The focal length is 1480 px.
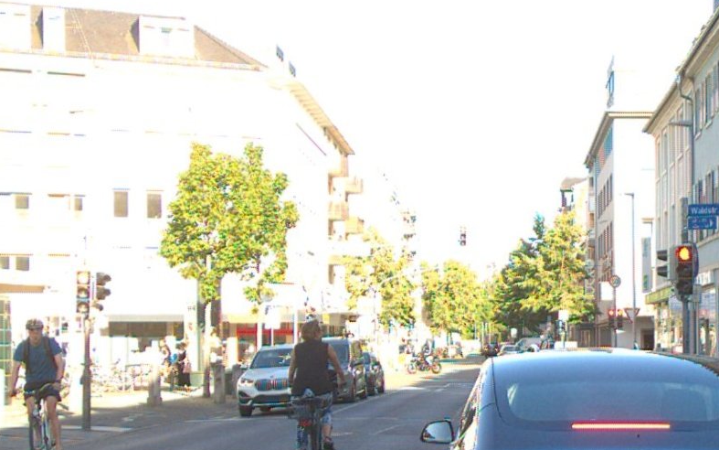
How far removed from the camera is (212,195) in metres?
44.5

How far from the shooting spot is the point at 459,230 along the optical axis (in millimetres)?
64747

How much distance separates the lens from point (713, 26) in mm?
46619

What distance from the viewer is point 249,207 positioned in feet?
149

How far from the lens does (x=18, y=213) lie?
8304 cm

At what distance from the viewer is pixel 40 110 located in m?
83.5

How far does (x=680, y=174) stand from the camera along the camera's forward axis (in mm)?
58518
